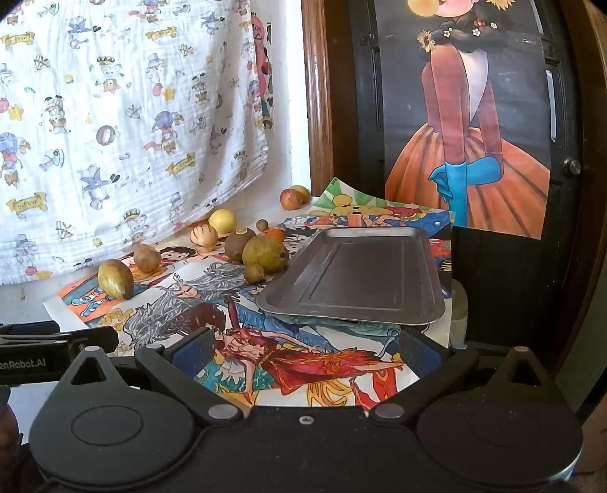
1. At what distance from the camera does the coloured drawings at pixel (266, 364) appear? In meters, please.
Its depth is about 0.233 meters.
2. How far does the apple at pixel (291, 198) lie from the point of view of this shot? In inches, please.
29.9 inches, roughly.
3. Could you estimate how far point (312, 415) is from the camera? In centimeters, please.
That's 5.5 centimeters.
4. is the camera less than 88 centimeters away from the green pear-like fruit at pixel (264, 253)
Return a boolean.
true
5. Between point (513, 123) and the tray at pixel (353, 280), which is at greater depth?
I think point (513, 123).
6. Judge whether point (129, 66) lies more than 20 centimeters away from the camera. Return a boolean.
true
